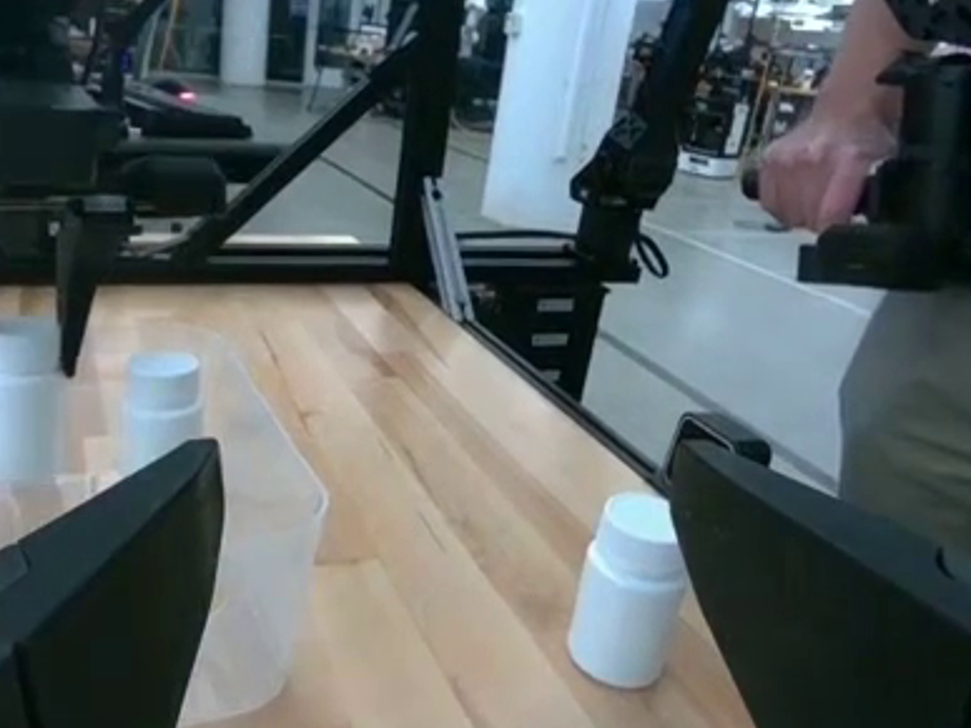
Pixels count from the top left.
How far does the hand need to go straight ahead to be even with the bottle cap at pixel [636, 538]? 140 mm ahead.
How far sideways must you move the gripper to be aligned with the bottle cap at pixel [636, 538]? About 77 mm right, I think.
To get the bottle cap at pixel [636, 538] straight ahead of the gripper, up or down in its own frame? Go down.
